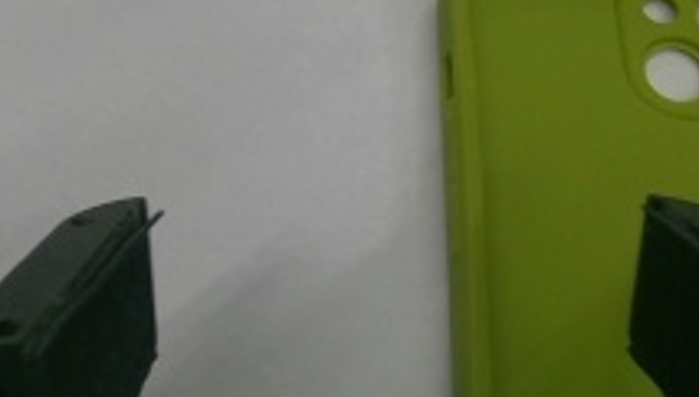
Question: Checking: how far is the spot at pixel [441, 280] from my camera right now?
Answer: 0.128 meters

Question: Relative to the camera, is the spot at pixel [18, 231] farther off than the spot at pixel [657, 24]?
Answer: no

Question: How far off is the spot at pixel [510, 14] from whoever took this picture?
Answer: 0.148 meters

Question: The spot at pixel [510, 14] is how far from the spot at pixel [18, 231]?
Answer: 0.105 meters

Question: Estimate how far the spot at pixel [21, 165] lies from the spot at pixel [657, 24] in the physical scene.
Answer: 0.130 meters

